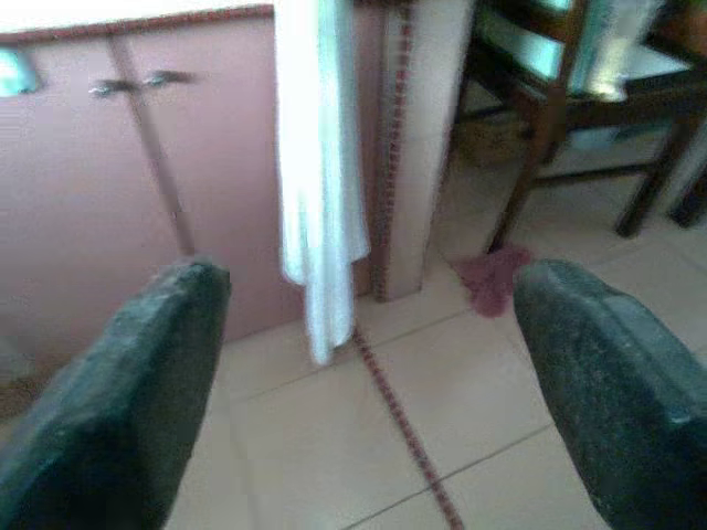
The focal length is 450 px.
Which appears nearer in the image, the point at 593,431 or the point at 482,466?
the point at 593,431

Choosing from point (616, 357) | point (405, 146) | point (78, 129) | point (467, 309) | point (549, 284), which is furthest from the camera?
point (467, 309)

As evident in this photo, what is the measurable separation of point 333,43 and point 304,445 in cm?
68.8

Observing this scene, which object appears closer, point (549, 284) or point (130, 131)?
point (549, 284)

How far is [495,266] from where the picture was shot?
41.43 inches

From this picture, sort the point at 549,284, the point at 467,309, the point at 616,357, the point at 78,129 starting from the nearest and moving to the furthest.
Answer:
the point at 616,357 < the point at 549,284 < the point at 78,129 < the point at 467,309

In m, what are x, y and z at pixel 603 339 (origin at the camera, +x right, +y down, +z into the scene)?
(0.039, 0.013, 0.068)

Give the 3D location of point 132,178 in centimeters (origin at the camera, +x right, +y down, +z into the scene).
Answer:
(-31.4, -11.4, 63.4)

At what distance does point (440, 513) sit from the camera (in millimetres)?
750

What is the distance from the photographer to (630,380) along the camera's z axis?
2.44 inches

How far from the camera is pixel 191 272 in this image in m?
0.084

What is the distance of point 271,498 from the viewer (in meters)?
0.778

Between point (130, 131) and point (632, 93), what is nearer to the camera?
point (130, 131)

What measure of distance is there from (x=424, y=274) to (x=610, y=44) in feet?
1.923

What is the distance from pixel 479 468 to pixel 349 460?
23.6cm

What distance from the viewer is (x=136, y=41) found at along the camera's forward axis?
19.30 inches

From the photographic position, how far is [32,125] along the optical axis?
535 mm

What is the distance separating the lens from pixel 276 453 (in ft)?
2.704

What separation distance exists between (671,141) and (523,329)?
1123 mm

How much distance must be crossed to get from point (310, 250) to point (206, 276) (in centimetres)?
62.0

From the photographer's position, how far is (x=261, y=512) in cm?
76.5

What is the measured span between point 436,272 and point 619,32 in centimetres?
59.2

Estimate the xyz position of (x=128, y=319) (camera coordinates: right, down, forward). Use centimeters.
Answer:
(-3.5, 1.0, 6.9)
